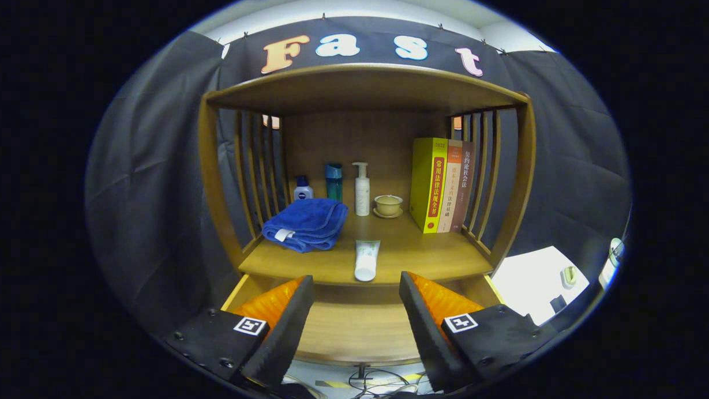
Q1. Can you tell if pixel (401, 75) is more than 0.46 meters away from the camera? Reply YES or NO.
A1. NO

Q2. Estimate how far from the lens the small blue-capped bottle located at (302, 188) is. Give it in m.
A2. 0.665 meters

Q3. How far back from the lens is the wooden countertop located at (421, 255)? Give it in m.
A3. 0.437 meters

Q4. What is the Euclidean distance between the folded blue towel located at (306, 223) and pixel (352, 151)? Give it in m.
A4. 0.351 meters

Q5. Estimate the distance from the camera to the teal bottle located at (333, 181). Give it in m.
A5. 0.656 meters

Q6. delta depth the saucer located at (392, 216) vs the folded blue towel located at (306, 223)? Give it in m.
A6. 0.178 meters

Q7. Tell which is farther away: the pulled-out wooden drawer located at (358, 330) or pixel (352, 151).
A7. Pixel (352, 151)

